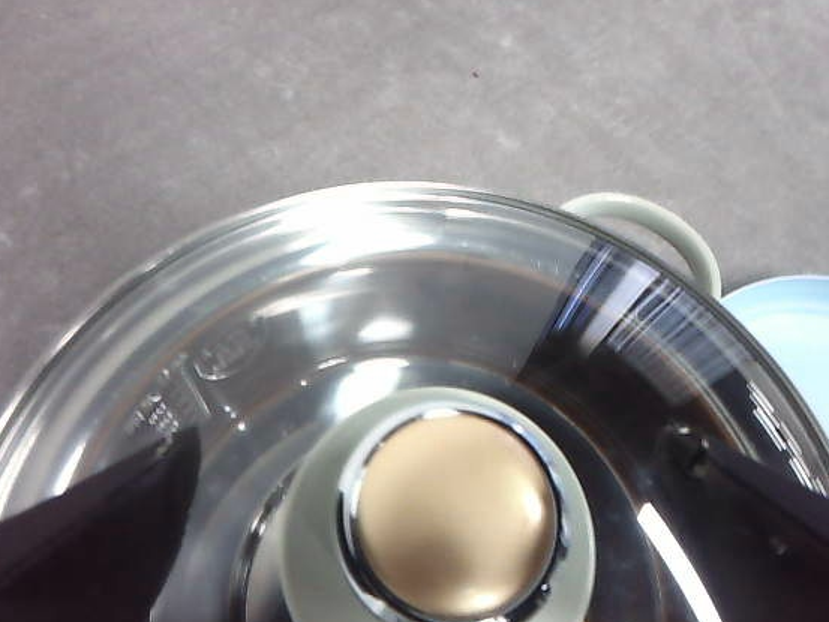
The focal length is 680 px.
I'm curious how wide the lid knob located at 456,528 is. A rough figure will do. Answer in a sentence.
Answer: It measures about 40mm.
